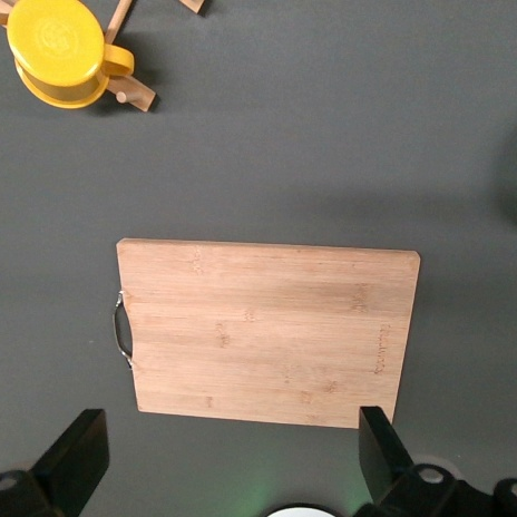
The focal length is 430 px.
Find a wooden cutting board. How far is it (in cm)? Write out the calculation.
Position in the image: (256, 333)
Endpoints: (131, 327), (406, 340)
Size in the image = sqrt((406 - 131)**2 + (340 - 327)**2) = 275 px
Physical size ~ 32.2 cm
Depth = focal length * physical size / size in the image = 430 * 32.2 / 275 = 50.3 cm
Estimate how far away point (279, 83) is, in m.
0.411
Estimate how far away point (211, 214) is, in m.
0.468
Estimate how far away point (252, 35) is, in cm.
39.7
